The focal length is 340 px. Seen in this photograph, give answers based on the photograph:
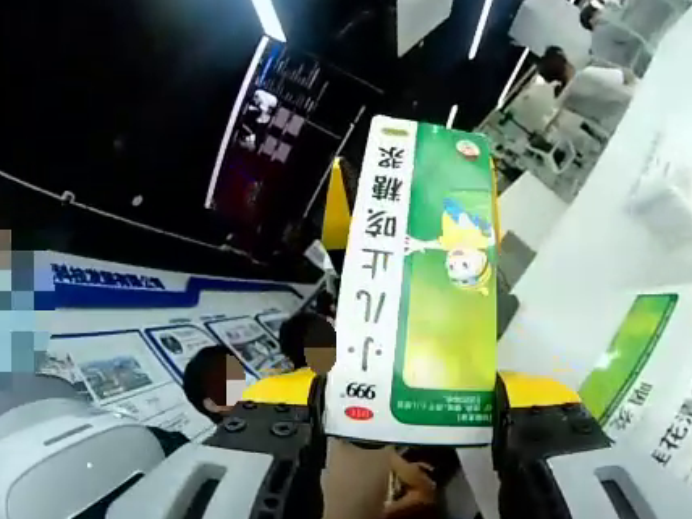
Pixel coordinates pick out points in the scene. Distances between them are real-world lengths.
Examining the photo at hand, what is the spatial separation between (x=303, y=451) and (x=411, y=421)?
3.8 cm

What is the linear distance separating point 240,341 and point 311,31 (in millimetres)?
2594

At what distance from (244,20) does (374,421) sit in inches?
99.55

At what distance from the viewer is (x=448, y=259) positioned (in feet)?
0.36

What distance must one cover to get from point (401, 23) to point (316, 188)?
2842 mm

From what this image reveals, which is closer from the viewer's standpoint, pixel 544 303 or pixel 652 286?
pixel 652 286

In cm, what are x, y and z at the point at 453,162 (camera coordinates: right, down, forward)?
(4.1, -3.7, 12.4)

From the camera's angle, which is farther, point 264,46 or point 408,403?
point 264,46

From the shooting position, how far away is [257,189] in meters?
1.06

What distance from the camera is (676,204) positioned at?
17.4cm

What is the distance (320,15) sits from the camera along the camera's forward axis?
7.693ft

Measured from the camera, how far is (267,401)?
3.64 inches

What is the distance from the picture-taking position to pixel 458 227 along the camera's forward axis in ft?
0.38

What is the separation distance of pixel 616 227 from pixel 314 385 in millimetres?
331

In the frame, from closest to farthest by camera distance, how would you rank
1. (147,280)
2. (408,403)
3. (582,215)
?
(408,403) < (582,215) < (147,280)

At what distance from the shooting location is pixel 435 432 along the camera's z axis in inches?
3.65

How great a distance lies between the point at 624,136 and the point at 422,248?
1.747 feet

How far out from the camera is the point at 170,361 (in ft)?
5.73

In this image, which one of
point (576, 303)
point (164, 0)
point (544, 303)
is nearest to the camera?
point (576, 303)

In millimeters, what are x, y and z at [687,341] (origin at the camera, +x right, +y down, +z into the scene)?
(169, 50, 105)

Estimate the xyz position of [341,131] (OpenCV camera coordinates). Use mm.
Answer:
(-18, -350, 901)

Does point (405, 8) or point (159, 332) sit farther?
point (405, 8)

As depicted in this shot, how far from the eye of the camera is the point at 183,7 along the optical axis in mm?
1488
